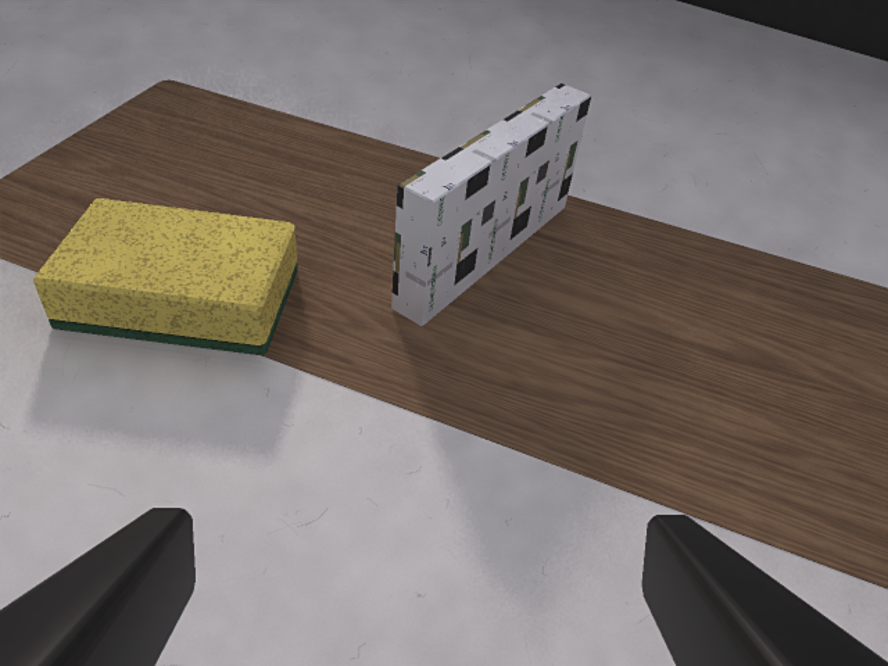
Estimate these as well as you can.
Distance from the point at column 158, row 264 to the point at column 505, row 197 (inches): 7 in
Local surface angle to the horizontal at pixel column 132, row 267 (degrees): 0°
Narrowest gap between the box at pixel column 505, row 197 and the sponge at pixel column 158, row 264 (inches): 2 in
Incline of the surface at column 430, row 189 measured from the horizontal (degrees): 0°
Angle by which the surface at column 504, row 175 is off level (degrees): 90°
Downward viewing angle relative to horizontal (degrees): 44°
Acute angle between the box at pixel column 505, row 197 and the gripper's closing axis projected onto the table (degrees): 53°
